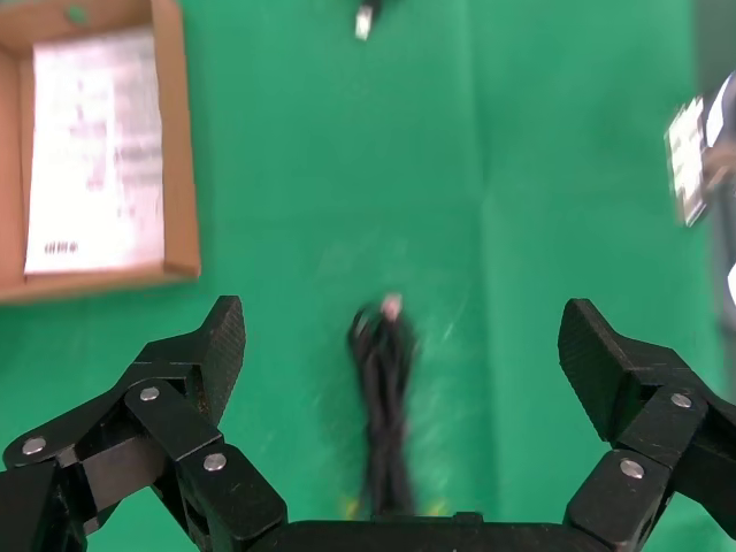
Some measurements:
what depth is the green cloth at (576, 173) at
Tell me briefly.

The distance from the camera to the green cloth at (576, 173) is 36.4 cm.

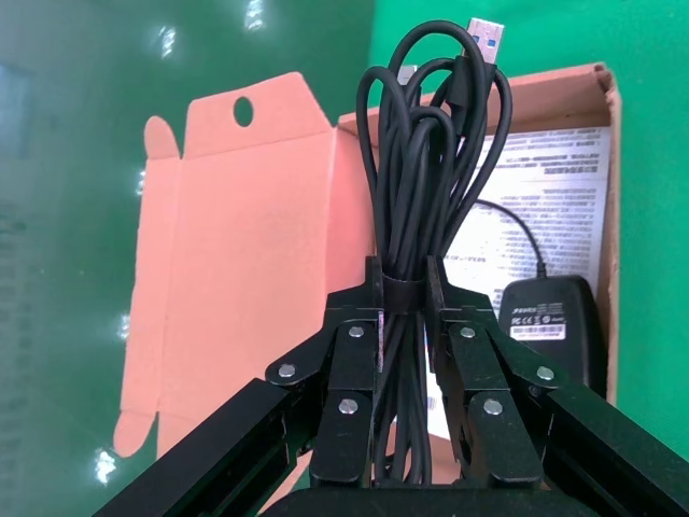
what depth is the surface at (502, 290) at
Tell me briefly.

The distance from the camera to the surface at (502, 290) is 28.4 cm.

